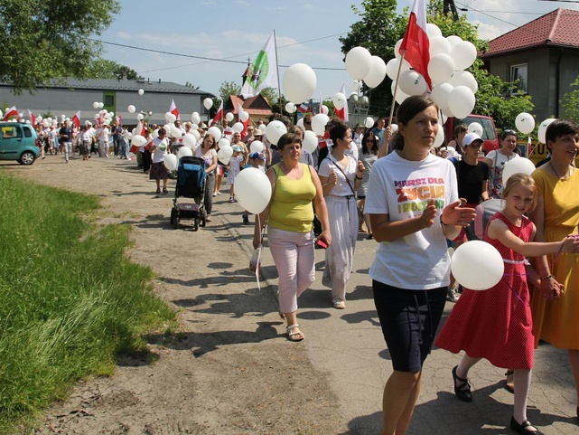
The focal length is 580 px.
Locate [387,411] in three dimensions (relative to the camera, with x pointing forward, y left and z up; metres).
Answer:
(3.22, -0.55, -1.07)

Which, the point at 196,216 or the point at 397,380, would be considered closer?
the point at 397,380

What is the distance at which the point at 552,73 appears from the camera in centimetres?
3174

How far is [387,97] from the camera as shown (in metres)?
31.1

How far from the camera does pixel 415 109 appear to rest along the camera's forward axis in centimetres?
319

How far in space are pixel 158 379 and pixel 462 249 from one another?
2555mm

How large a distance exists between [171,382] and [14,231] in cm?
347

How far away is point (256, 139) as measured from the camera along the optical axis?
14.1 metres

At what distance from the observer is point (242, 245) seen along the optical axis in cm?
993

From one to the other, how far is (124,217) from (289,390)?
8663 mm

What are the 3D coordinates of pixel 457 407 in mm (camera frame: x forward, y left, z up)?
(4115, -1194, -1348)

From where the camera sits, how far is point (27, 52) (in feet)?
82.4

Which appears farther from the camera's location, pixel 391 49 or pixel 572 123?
pixel 391 49

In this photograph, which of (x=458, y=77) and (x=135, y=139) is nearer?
(x=458, y=77)

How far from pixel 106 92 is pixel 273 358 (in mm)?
72704

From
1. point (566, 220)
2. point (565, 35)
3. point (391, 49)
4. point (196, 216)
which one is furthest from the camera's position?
point (565, 35)

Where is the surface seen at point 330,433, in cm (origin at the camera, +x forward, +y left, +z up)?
(373, -26, -139)

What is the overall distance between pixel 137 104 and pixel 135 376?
7262cm

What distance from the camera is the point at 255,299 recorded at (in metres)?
6.83

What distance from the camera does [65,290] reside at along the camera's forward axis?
5.07 meters

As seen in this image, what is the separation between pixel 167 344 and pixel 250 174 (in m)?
1.68

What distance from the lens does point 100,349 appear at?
4.63 metres

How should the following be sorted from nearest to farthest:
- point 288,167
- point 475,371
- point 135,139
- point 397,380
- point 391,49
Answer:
point 397,380 < point 475,371 < point 288,167 < point 135,139 < point 391,49
